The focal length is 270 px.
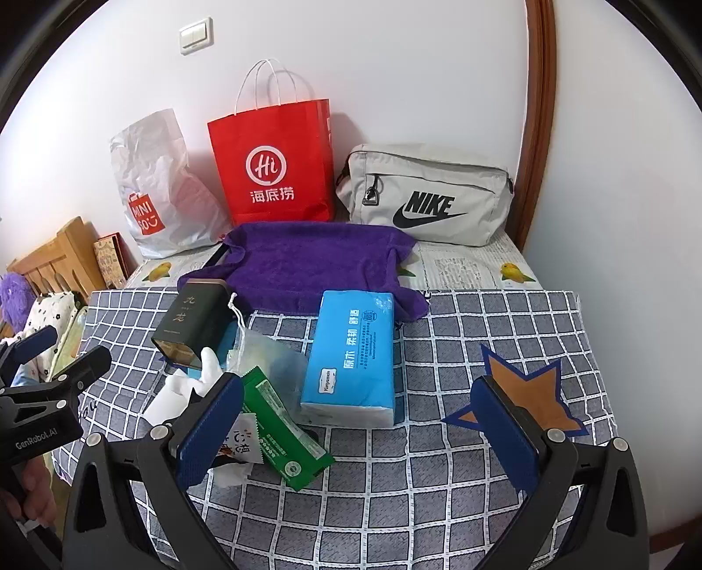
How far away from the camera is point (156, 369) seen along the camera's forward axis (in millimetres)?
314

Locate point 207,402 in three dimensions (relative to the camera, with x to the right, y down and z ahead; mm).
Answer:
(-52, 36, 79)

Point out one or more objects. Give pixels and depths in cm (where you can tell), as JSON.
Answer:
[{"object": "desk", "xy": [438, 482], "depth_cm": 21.0}, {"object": "purple towel", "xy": [306, 262], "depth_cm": 47.7}, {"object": "mesh pouch", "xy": [272, 359]}, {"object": "tissue pack", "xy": [351, 355], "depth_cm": 26.8}, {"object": "green packet", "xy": [281, 430], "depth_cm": 23.4}, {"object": "Nike pouch", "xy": [425, 197], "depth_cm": 47.3}]

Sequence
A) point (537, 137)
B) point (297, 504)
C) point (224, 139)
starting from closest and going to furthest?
1. point (297, 504)
2. point (224, 139)
3. point (537, 137)

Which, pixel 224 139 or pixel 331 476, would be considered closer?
pixel 331 476

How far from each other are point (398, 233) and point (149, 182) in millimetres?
508

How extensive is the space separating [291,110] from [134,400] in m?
0.540

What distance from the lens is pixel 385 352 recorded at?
10.71 inches

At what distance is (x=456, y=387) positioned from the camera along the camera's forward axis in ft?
0.972

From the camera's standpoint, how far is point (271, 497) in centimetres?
20.9

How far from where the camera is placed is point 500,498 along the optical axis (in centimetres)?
18.8

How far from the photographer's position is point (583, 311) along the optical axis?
0.438 meters

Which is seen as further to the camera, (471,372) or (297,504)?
(471,372)

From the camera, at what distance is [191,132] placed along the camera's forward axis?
493 mm

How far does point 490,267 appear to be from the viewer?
1.522 ft

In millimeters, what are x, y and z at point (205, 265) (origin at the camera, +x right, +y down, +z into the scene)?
(-275, -61, 438)

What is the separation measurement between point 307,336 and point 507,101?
0.693 m

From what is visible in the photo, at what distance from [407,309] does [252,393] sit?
0.235m
